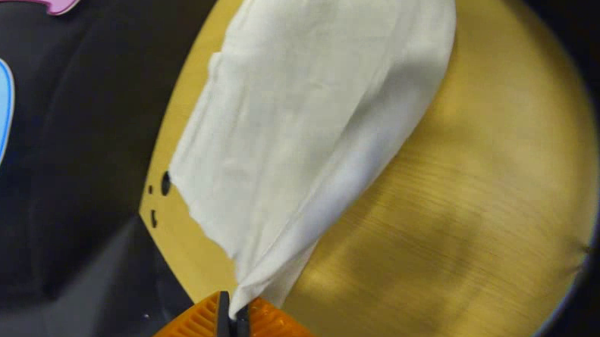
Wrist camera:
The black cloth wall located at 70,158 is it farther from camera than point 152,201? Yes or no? No
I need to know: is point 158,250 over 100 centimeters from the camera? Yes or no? No
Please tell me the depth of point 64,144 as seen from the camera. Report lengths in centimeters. Its depth is about 30.0 centimeters.
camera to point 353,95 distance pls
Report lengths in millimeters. Close to 215 millimeters.
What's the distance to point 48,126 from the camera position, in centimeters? It's about 25.7 centimeters away.
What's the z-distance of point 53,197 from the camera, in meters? Approximately 0.293 meters.
